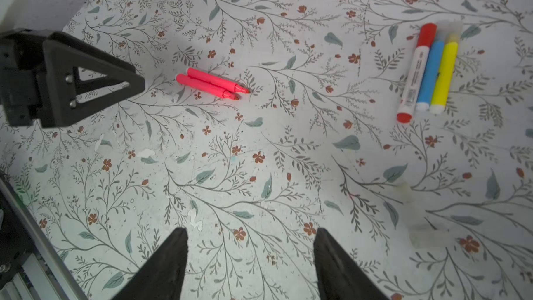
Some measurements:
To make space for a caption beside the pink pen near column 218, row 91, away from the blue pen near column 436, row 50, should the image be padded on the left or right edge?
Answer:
Left.
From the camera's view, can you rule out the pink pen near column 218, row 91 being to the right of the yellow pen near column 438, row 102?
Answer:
Yes.
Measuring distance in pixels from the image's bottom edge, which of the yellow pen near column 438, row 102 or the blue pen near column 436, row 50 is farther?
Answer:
The blue pen.
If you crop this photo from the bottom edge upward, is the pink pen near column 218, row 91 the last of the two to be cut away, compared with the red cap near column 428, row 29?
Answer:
No.
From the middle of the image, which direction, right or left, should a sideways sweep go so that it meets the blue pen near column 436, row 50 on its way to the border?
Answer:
Right.
